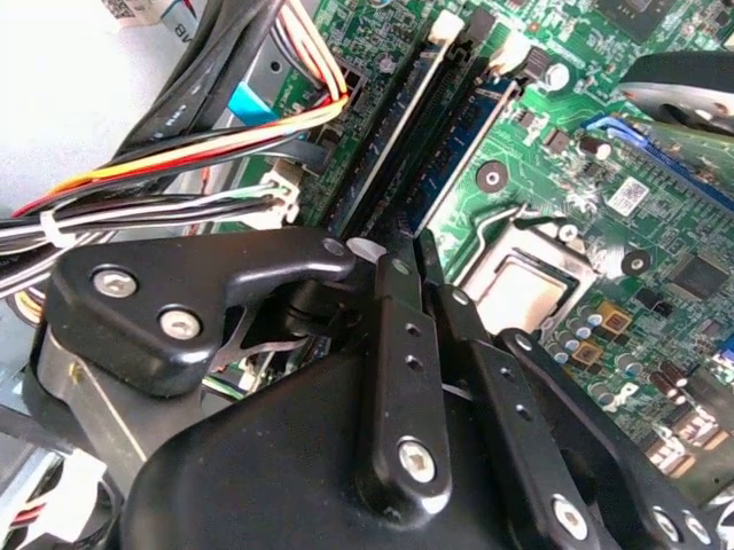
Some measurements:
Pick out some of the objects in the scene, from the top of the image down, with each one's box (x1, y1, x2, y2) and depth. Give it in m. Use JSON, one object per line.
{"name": "green motherboard", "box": [302, 0, 734, 503], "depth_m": 0.185}
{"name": "multicolored wire bundle", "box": [0, 0, 349, 323], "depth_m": 0.109}
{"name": "blue RAM stick", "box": [327, 26, 461, 234], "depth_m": 0.122}
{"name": "blue RAM stick", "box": [405, 77, 517, 233], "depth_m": 0.134}
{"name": "blue RAM stick", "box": [581, 115, 734, 214], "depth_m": 0.146}
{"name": "white cable connector", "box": [221, 162, 304, 230], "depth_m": 0.141}
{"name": "white cable connector", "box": [18, 449, 107, 549], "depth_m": 0.124}

